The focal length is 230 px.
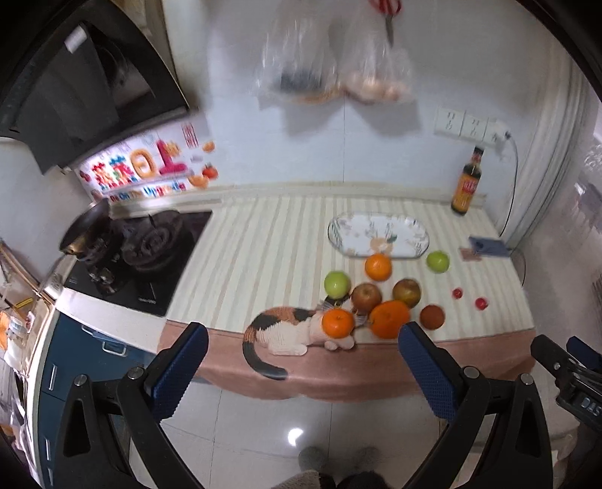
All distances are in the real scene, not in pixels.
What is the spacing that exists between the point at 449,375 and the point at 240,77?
0.68 metres

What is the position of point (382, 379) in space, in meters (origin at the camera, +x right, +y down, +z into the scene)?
(0.154, 0.241, 0.384)

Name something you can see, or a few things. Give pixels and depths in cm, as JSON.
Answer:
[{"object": "stove", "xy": [151, 245], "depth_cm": 64.6}, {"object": "plate", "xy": [346, 230], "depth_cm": 63.0}, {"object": "table", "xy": [263, 245], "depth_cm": 63.1}]

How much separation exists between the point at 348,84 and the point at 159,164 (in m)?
0.69

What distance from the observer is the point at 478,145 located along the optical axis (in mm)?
505

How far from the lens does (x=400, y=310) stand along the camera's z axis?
1.329 ft

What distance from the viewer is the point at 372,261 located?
1.658 ft

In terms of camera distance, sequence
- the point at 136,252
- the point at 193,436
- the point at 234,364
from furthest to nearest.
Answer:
1. the point at 193,436
2. the point at 136,252
3. the point at 234,364

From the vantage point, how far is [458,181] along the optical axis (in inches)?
24.39

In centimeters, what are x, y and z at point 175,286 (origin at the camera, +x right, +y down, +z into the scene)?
(-34.9, 8.6, 56.1)

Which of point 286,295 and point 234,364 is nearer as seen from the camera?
point 234,364

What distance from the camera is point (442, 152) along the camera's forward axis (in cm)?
56.4

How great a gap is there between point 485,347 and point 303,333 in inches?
17.08

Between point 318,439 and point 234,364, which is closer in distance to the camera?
point 234,364

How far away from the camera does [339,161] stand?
0.66 m

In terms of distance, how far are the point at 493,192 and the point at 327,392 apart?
0.86 metres

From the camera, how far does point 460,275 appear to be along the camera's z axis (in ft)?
1.67

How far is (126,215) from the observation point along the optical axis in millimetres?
833
